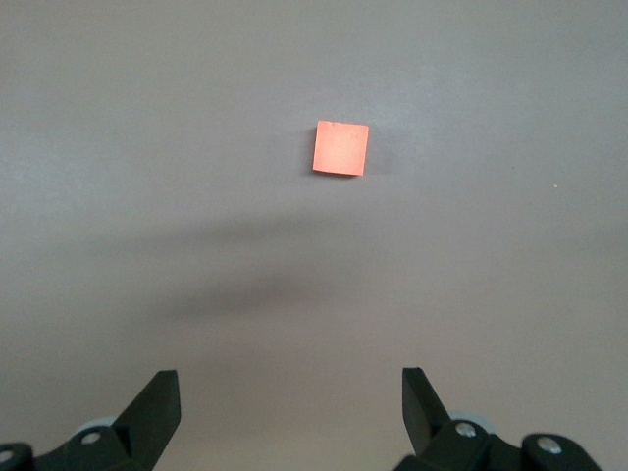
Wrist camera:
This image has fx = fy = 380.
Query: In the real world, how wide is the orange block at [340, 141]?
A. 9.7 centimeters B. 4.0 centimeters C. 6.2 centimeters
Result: C
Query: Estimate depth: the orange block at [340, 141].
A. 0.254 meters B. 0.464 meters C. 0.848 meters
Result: B
